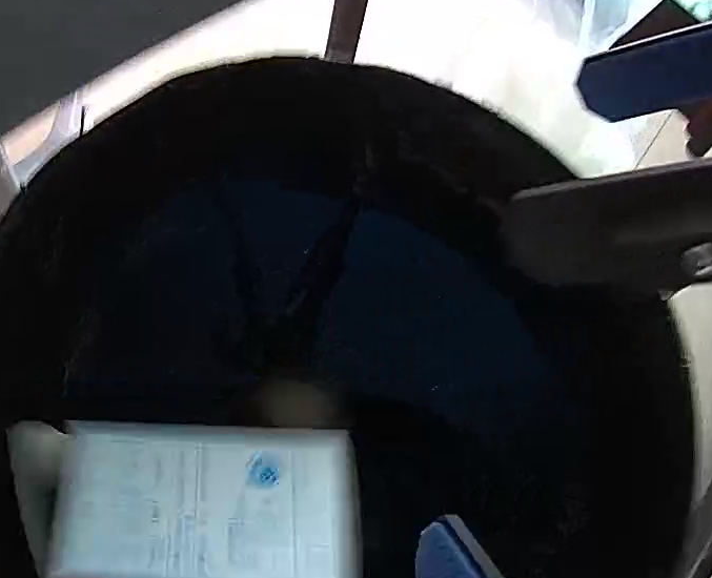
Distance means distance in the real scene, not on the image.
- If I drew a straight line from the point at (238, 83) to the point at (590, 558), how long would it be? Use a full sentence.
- The Euclidean distance from the point at (238, 83) to the point at (590, 558) measures 20.1 cm.
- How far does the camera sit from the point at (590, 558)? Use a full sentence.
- As far as I can tell, the point at (590, 558) is 19.9 cm from the camera.
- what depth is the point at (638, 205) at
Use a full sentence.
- The photo places the point at (638, 205) at a depth of 9.7 cm.
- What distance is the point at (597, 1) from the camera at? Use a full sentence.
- Looking through the camera, the point at (597, 1) is about 40.9 cm away.
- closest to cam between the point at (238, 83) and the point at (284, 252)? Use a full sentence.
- Of the point at (238, 83) and the point at (284, 252), the lower depth value goes to the point at (238, 83).
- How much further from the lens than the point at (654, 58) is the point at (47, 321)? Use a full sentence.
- Behind the point at (654, 58), at a greater camera distance, sits the point at (47, 321), by 6.2 cm.
